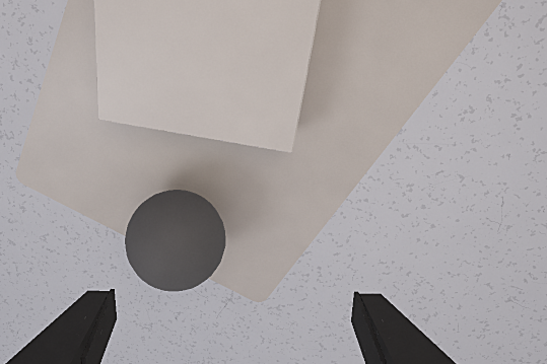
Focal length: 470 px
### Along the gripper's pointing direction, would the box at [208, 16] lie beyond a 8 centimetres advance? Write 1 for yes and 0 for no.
1

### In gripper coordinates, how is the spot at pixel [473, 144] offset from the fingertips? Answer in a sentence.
Go 14.7 centimetres to the right, 0.6 centimetres up and 14.8 centimetres forward.

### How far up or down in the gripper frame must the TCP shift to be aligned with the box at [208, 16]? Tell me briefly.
Go 8.3 centimetres up.

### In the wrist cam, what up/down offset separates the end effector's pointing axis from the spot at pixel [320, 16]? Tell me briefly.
Looks like 8.2 centimetres up.

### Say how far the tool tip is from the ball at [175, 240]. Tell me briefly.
I'd put it at 13.9 centimetres.

